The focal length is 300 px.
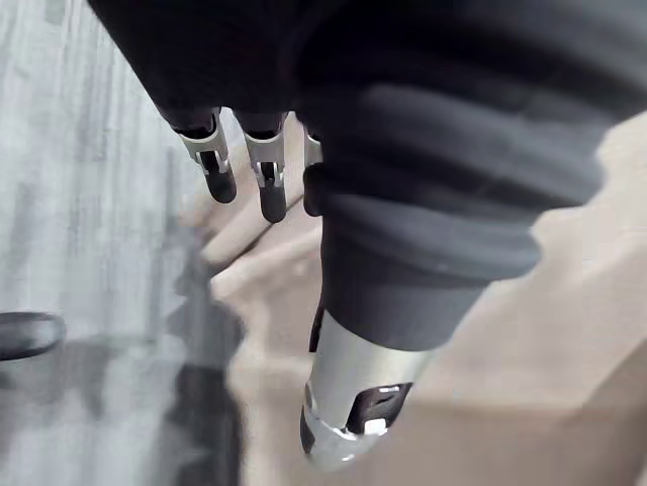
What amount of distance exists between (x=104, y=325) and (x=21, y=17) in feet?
1.931

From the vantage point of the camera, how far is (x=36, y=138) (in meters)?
0.528

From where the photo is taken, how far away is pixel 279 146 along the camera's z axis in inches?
6.35

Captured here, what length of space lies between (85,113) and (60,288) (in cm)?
32.6

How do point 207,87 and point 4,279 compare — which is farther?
point 4,279

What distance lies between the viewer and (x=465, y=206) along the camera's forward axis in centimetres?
5.2

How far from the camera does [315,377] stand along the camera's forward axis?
83 mm

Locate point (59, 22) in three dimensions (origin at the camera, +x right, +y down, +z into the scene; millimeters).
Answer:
(-524, -441, 576)

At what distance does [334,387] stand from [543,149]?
65 mm

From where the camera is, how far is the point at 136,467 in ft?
1.666

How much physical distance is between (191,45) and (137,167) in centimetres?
65.9

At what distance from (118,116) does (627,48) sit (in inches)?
30.25

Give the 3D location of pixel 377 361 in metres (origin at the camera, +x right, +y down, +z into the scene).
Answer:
(0.010, 0.024, 0.066)

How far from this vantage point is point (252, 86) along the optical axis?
75 millimetres

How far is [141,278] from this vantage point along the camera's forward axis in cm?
57.0

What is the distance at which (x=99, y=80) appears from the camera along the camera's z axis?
1.960ft

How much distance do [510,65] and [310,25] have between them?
1.24 inches

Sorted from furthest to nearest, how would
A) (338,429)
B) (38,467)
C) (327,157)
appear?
(38,467) → (338,429) → (327,157)

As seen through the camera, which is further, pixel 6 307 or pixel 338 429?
pixel 6 307

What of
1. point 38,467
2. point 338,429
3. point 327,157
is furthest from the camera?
point 38,467

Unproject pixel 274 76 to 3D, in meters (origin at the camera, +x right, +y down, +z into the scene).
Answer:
(-0.013, -0.040, 0.070)

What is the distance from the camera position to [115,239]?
0.562 metres
